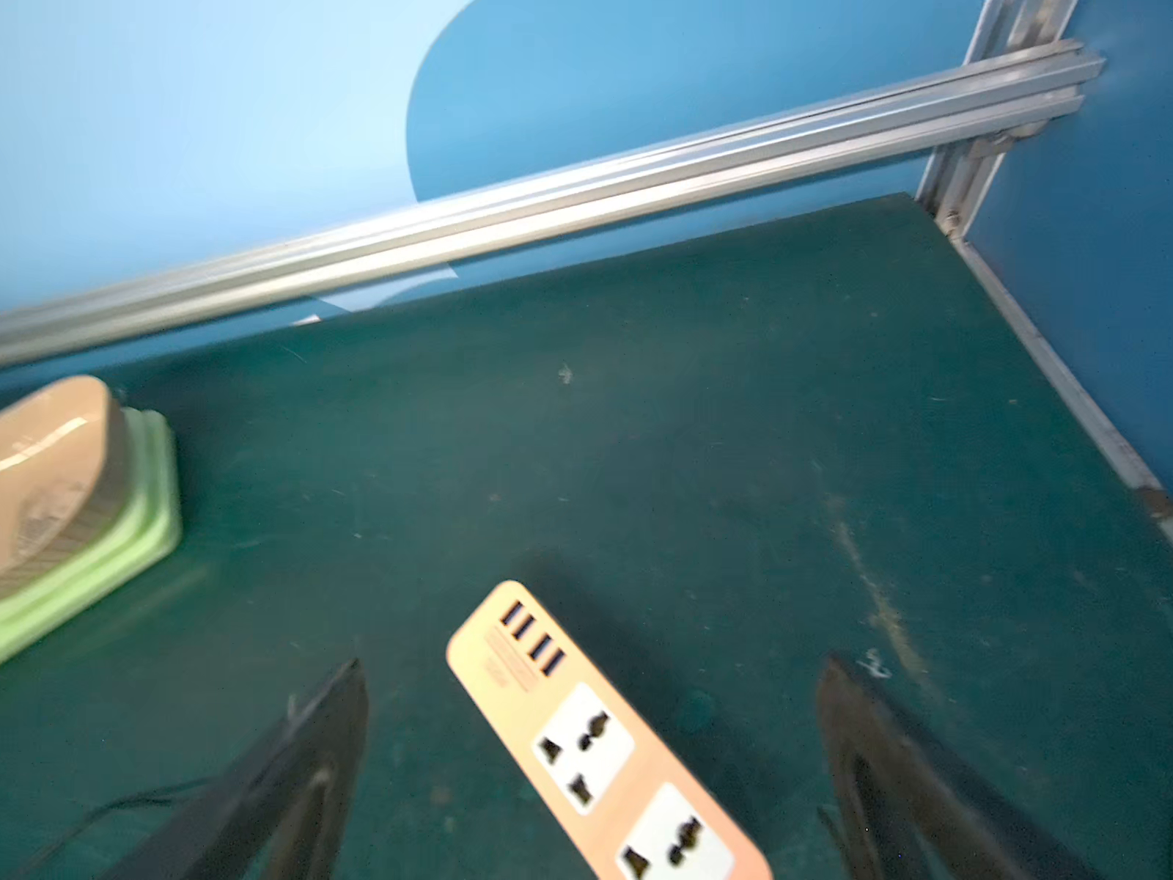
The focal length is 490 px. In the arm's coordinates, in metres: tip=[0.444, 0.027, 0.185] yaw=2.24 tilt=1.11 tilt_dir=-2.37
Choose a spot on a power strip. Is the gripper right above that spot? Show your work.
Power strip: pixel (601, 748)
Going straight down, the gripper lands at: (652, 754)
Gap right in the picture ~ -0.021 m
Gap up in the picture ~ 0.003 m
Picture right, in the arm's axes = (cos(yaw), sin(yaw)) = (cos(2.24), sin(2.24)) = (-0.620, 0.784)
Picture up, in the arm's axes = (-sin(yaw), cos(yaw)) = (-0.784, -0.620)
Move = gap right * picture right + gap up * picture up = -0.021 * (-0.620, 0.784) + 0.003 * (-0.784, -0.620) = (0.011, -0.018) m
Target = tip + move = (0.444, 0.027) + (0.011, -0.018) = (0.455, 0.009) m
Distance to move = sqrt(0.011**2 + (-0.018)**2) = 0.021 m
Lined up (within 0.02 m)? 0.021 >= 0.02, so no
